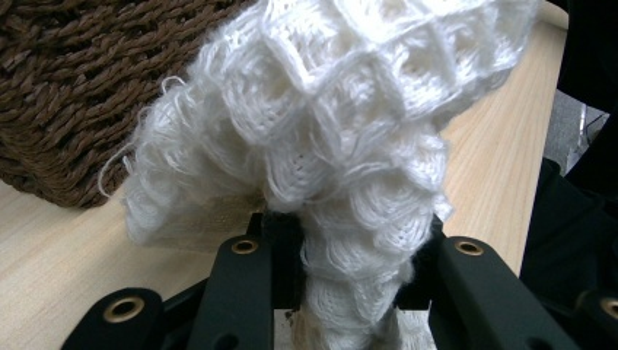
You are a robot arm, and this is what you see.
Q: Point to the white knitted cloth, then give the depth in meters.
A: column 328, row 168, 0.060 metres
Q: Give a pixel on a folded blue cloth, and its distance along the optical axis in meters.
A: I don't see any folded blue cloth in this image.
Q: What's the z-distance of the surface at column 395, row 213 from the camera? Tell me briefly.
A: Estimated at 0.064 metres.
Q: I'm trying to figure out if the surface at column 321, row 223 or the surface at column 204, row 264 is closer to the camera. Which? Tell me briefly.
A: Should be the surface at column 321, row 223.
